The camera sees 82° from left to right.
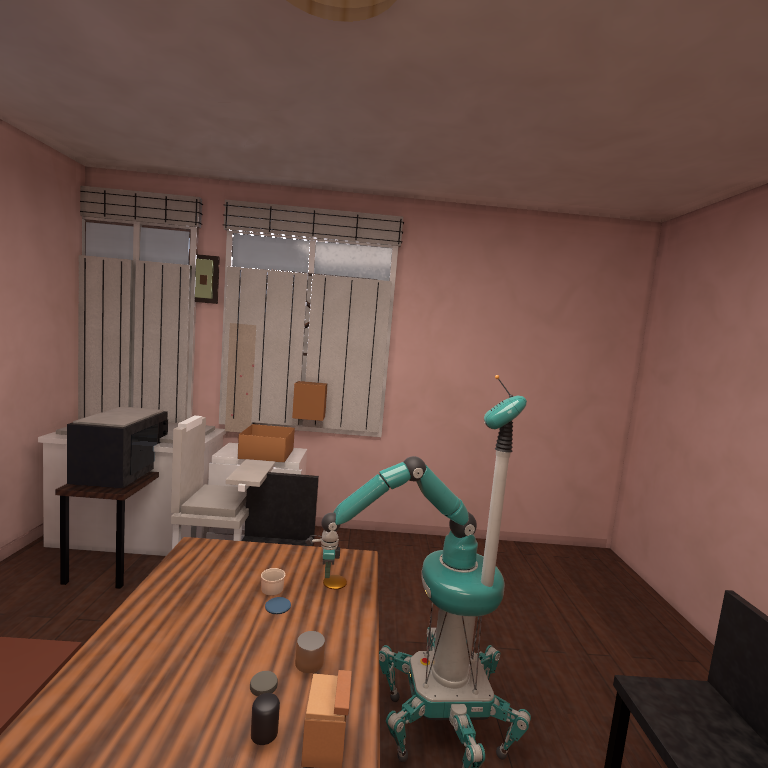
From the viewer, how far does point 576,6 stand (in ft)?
4.801

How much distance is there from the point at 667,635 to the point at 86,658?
3.331 metres

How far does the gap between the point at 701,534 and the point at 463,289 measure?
2.529 metres

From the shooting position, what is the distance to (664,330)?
11.874 ft

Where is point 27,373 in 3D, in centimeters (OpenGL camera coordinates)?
(-261.7, 7.7, -320.8)

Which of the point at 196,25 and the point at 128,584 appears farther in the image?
the point at 128,584

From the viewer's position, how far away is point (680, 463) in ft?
10.846

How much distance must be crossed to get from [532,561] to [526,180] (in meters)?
3.045

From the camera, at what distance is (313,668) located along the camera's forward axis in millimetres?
1357

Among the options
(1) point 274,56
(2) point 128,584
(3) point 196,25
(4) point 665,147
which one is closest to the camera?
(3) point 196,25

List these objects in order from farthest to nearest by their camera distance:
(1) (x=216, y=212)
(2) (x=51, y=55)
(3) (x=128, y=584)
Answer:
(1) (x=216, y=212) > (3) (x=128, y=584) > (2) (x=51, y=55)

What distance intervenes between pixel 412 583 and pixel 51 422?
311.3cm

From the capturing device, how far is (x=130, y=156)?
3297 millimetres

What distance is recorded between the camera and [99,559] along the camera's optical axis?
3218mm

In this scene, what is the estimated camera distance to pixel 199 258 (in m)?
3.711

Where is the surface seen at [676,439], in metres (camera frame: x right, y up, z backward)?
(2.255, -0.428, -3.370)

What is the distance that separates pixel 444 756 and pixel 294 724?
3.877 feet

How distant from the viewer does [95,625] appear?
255.2cm

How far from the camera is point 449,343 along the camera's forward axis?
386.7cm

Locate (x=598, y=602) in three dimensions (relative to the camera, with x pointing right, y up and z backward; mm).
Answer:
(1587, -1616, -3233)

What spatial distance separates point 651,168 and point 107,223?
4105 mm

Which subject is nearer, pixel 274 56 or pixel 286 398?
pixel 274 56

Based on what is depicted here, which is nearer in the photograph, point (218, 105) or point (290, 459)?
point (218, 105)
